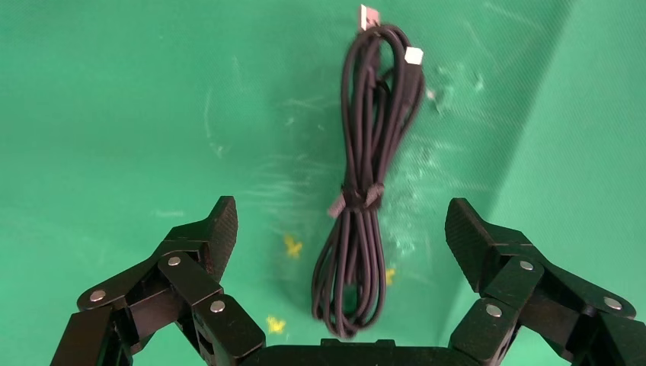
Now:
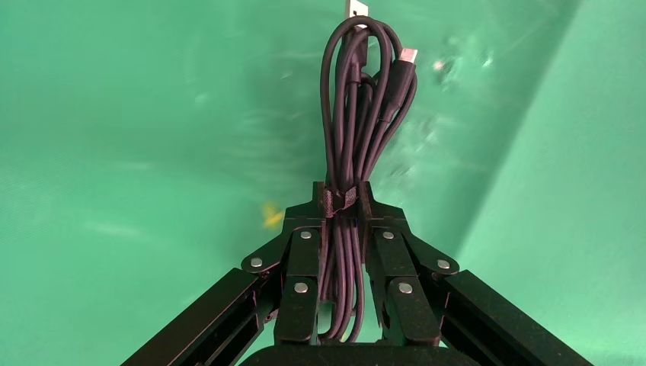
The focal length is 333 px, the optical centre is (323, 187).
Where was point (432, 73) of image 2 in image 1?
[427, 102]
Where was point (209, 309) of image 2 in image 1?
on the gripper
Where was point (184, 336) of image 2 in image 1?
on the gripper
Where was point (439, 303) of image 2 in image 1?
on the gripper
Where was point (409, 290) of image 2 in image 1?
on the gripper
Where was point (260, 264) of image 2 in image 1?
on the gripper
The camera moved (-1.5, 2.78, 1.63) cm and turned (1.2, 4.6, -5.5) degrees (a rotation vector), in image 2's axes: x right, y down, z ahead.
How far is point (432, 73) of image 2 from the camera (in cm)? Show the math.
Match in image 1: (427, 102)
Lens distortion: small
Corrected for the turn = (427, 102) rotated by (-1.2, -4.6, 5.5) degrees = (405, 120)
Parallax in y = 120 - 73 = 47 px
Pixels from centre = 120 - 187 = -67 px
Depth = (focal length * move down - pixels from centre * move ahead) / parallax = (333 * 2.78 - (-67) * 1.63) / 47 = (925.74 - (-109.21)) / 47 = 1034.95 / 47 = 22.0 cm
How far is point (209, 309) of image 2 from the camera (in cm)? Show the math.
Match in image 1: it moves with the camera, so can't triangulate
Depth: about 8.8 cm
